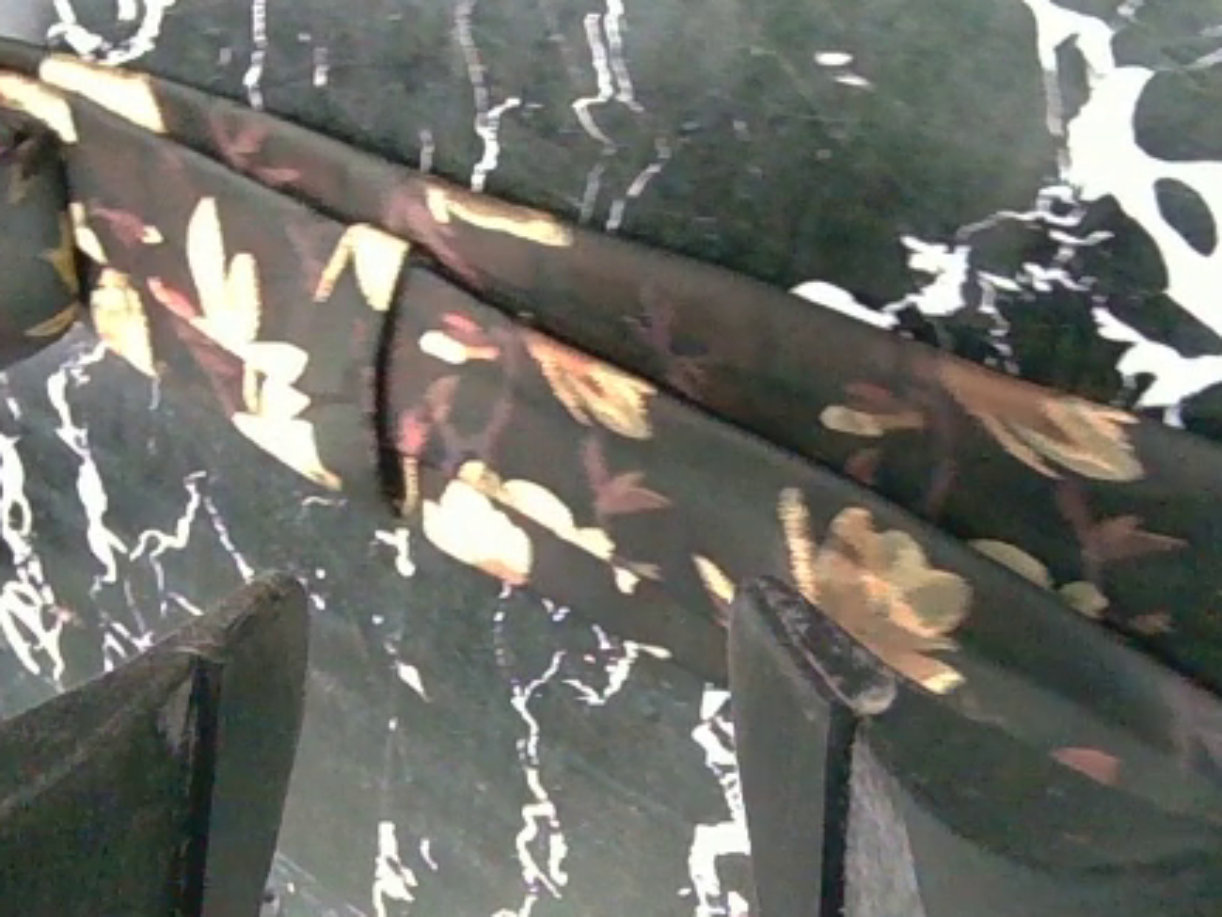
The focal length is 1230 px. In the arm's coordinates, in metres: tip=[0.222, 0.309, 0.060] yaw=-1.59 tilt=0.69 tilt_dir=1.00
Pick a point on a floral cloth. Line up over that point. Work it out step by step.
Floral cloth: at (636, 430)
Going straight down, the gripper lands at: (666, 473)
Offset right in the image ≈ -0.005 m
Offset up in the image ≈ 0.006 m
Image right, in the arm's axes = (cos(yaw), sin(yaw)) = (cos(-1.59), sin(-1.59)) = (-0.019, -1.000)
Image up, in the arm's axes = (-sin(yaw), cos(yaw)) = (1.000, -0.019)
Move = offset right × image right + offset up × image up = -0.005 × (-0.019, -1.000) + 0.006 × (1.000, -0.019) = (0.006, 0.005) m
New position = tip + move = (0.222, 0.309) + (0.006, 0.005) = (0.228, 0.314) m
Distance to move = √(0.006² + 0.005²) = 0.008 m
Already lined up (within 0.02 m)? 0.008 < 0.02, so yes
